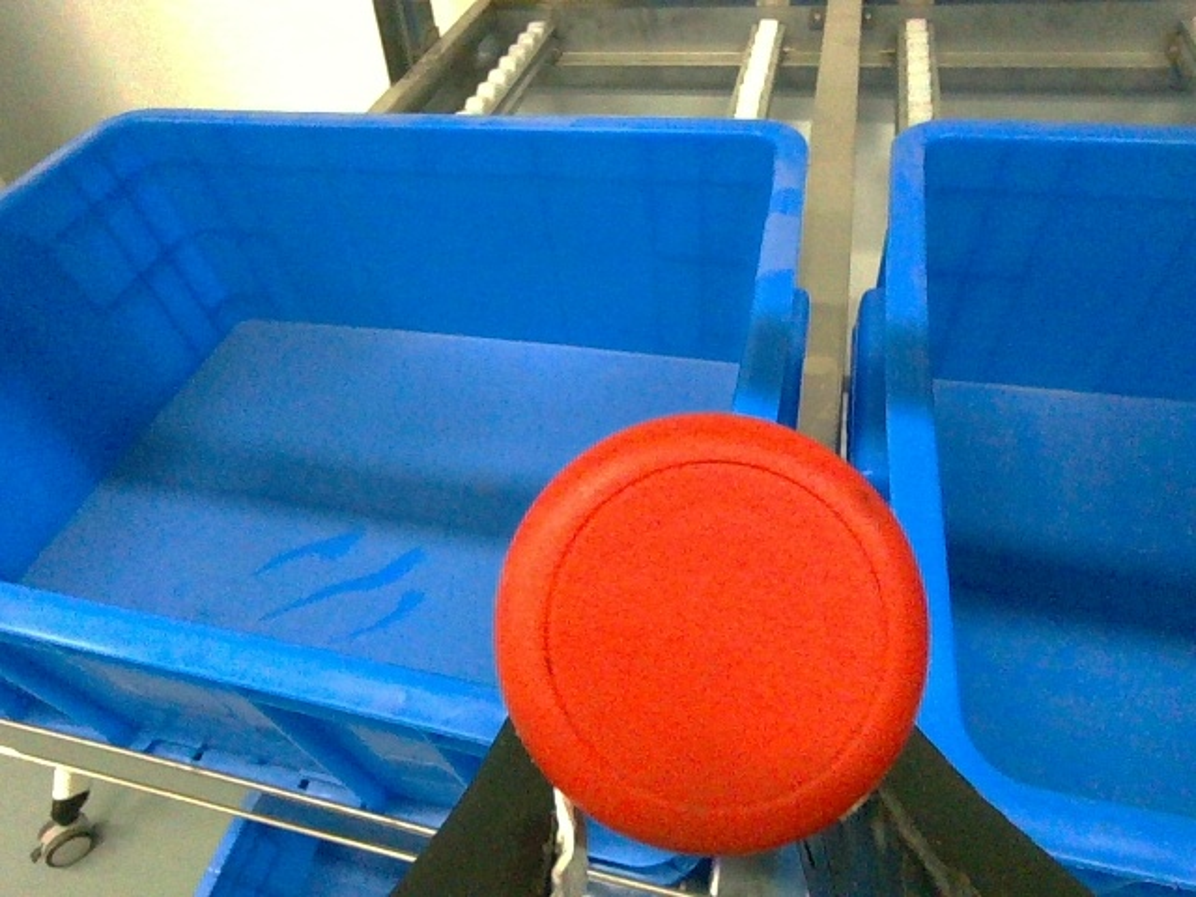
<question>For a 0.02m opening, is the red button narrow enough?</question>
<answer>no</answer>
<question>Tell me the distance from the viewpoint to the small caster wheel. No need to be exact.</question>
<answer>1.01m</answer>
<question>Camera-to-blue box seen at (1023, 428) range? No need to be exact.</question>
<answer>0.44m</answer>
